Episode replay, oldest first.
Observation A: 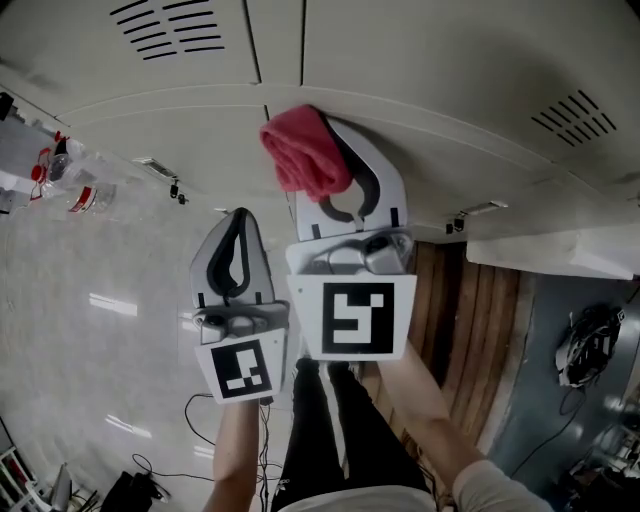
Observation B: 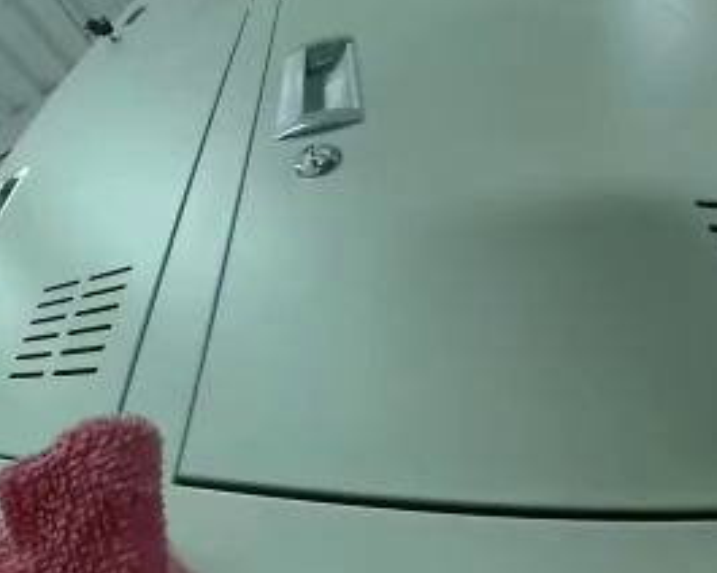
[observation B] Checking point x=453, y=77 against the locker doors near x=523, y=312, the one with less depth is the locker doors near x=523, y=312.
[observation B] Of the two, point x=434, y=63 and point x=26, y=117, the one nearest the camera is point x=434, y=63.
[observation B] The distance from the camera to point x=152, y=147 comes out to 24.6 centimetres.
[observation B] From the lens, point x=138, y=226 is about 19.5 centimetres away.
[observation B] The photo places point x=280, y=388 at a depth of 12.5 centimetres.
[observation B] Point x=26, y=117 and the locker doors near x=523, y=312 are 272.8 centimetres apart.
